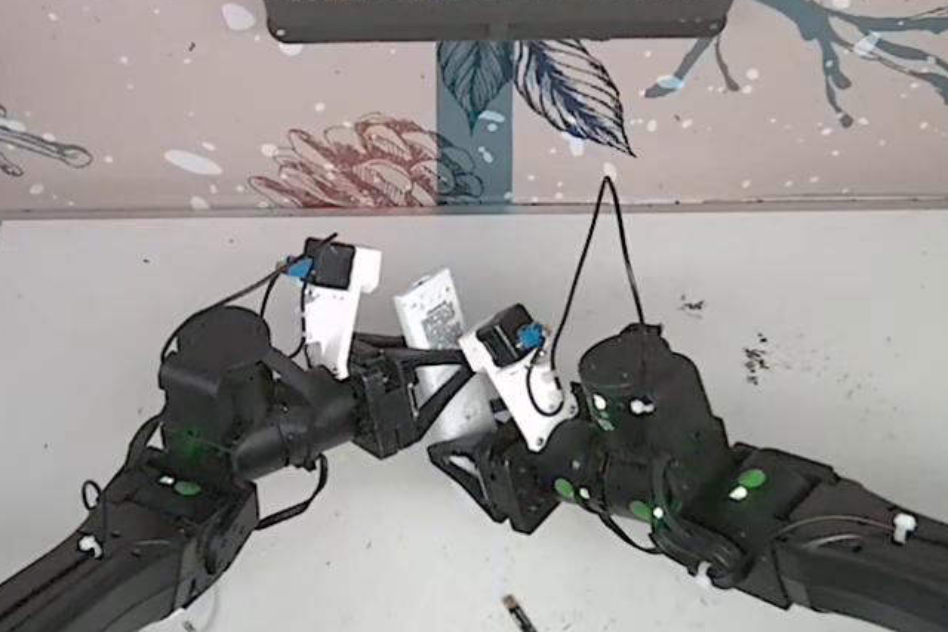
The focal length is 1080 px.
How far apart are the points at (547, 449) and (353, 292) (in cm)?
16.9
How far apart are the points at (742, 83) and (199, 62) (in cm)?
59.0
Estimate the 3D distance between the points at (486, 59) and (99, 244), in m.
0.49
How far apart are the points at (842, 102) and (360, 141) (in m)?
0.54
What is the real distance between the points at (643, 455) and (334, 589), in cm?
42.9
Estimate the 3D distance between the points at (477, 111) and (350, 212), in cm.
20.5
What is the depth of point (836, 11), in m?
1.11
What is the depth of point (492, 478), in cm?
73.2
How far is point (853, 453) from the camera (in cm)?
105.3
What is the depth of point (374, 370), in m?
0.71
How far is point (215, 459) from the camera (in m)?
0.67
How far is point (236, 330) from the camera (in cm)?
66.9
